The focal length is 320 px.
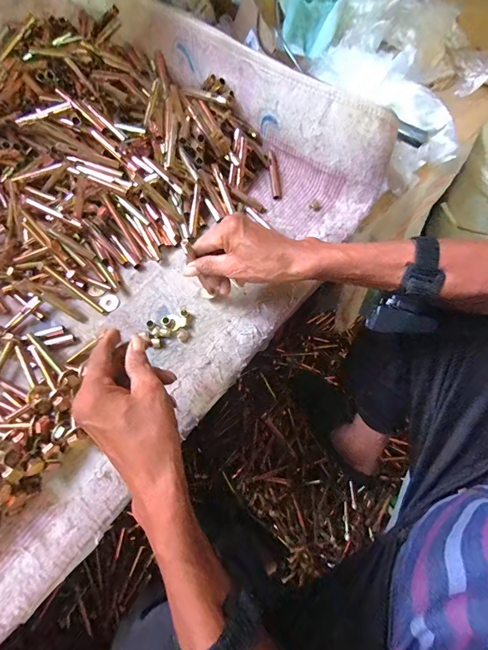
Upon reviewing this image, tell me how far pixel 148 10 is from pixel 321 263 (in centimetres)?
53.6

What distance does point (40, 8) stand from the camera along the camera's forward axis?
1.646 feet

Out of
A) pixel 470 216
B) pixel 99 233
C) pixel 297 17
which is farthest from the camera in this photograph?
pixel 470 216

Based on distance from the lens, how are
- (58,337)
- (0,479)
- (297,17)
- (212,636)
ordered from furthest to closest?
(297,17) → (58,337) → (0,479) → (212,636)

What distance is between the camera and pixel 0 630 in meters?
0.32

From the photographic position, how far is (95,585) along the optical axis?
2.139ft

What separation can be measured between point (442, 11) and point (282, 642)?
1251 millimetres

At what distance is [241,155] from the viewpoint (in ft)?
1.63

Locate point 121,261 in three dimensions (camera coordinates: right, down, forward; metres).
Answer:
(-0.180, -0.093, 0.469)

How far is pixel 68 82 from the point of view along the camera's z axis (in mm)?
508

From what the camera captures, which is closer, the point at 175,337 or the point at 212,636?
the point at 212,636

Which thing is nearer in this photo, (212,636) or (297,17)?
(212,636)

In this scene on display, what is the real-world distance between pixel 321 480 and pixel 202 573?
547 millimetres

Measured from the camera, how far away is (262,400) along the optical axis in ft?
2.46

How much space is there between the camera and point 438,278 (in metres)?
0.31

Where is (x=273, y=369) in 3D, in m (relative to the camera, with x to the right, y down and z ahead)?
(0.076, 0.112, 0.810)

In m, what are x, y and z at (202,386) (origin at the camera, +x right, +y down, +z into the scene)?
(-0.052, 0.077, 0.398)

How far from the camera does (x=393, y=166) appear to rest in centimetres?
54.8

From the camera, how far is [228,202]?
497mm

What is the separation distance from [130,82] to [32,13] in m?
0.18

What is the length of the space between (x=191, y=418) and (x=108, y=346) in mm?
152

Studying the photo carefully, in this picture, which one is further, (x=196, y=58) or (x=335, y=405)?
(x=335, y=405)

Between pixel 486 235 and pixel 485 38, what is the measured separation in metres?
0.56
